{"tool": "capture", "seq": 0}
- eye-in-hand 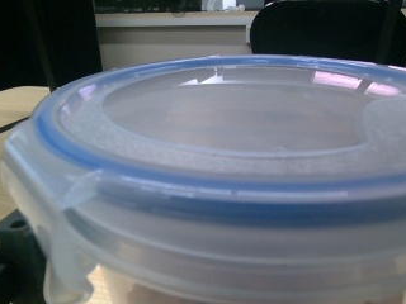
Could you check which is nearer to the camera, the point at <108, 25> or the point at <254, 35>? It's the point at <254, 35>.
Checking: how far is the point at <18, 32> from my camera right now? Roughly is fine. It's about 1.3 m away.
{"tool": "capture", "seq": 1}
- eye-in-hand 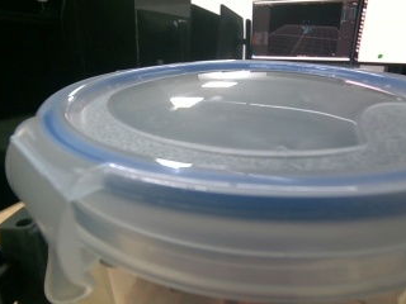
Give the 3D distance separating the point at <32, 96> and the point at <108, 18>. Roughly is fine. Straight line: 0.6 m.
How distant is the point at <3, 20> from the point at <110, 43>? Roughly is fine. Around 0.5 m.
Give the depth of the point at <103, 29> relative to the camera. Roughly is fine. I'd say 1.5 m.
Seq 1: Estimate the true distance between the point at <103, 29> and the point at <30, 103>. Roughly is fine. I'd say 0.5 m.
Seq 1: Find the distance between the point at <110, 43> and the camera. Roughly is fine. I'd say 1.6 m.
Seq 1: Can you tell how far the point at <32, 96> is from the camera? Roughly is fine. Roughly 1.4 m from the viewpoint.
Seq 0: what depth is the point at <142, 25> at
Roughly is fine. Depth: 1.8 m.
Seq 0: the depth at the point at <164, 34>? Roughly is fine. It's roughly 1.8 m from the lens.
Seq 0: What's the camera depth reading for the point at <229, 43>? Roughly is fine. About 1.7 m from the camera.
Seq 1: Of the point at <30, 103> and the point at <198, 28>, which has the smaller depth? The point at <30, 103>, by the look of it.
